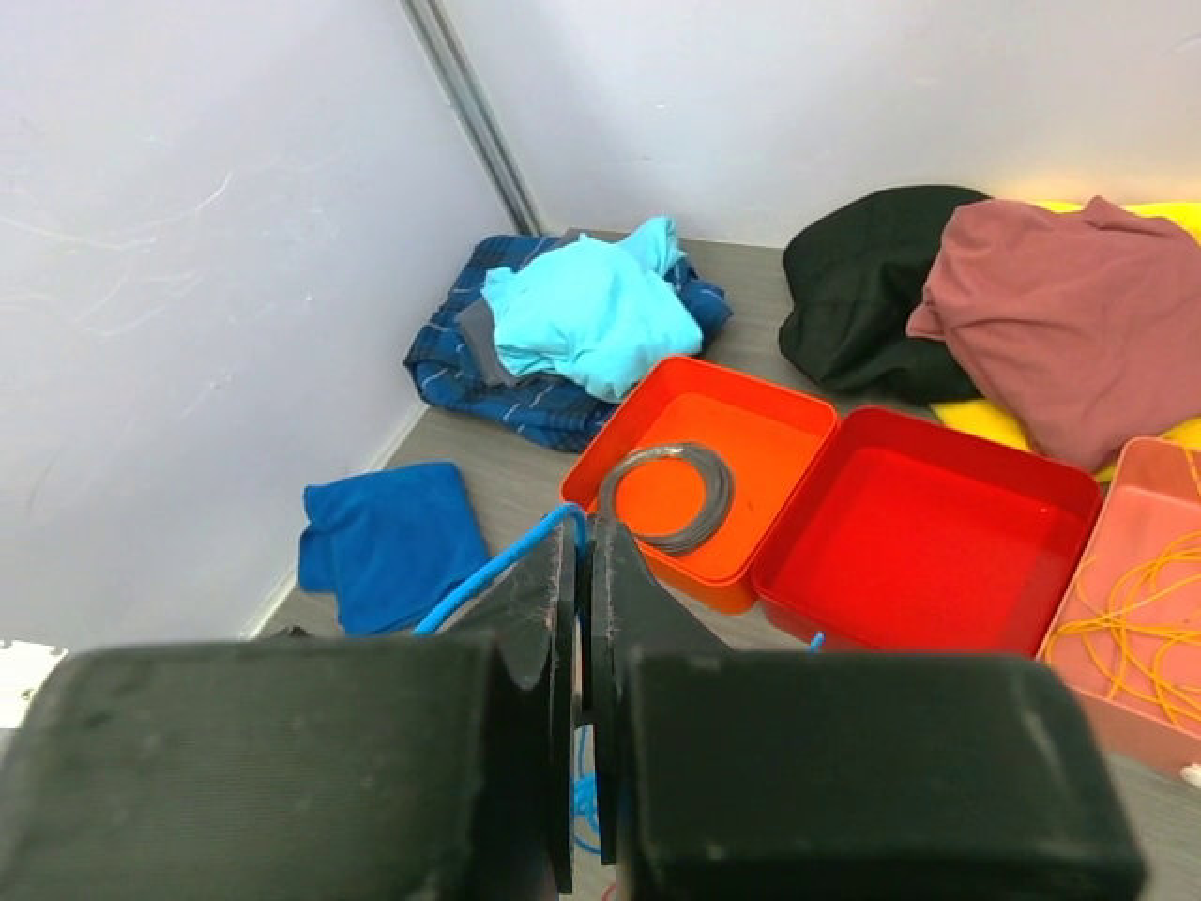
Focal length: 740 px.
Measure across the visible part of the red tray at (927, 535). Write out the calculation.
True span ≈ 19.9 cm
Opposite edges: (784, 505), (1062, 591)
Span in pixels = √((1062 − 784)² + (591 − 505)²) = 291 px
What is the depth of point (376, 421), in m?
0.879
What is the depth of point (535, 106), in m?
0.830
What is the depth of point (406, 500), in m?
0.716
